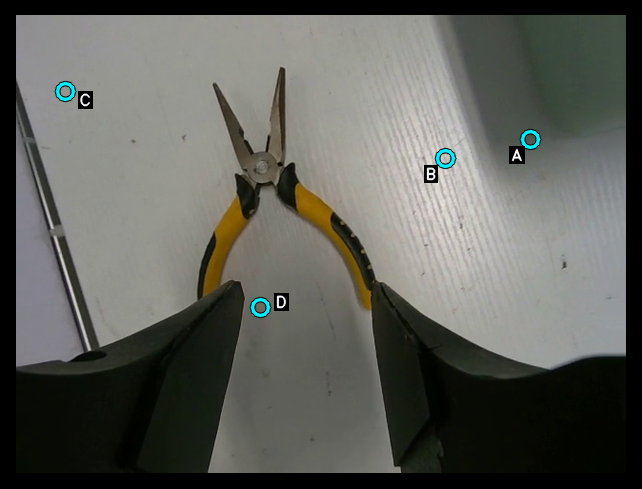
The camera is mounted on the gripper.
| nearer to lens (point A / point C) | Point A |
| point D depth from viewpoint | 23 centimeters |
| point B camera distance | 22 centimeters |
